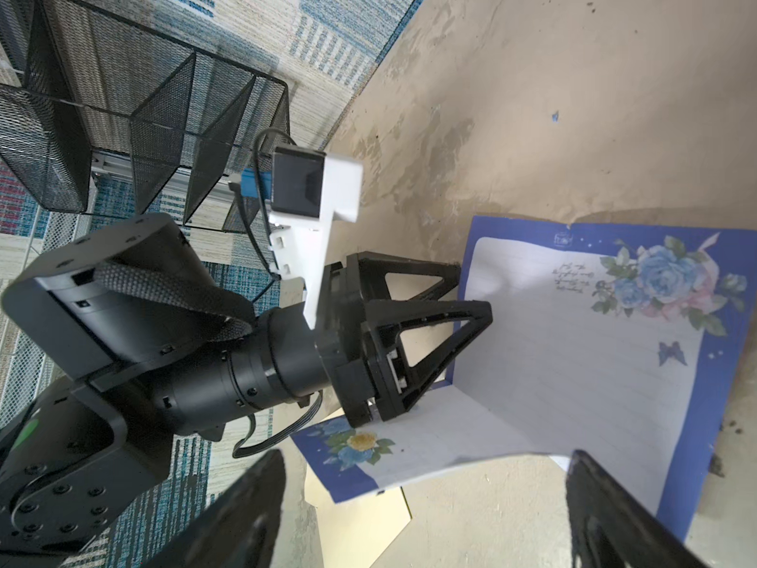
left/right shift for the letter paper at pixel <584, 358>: right by 0.088m
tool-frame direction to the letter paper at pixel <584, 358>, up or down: down
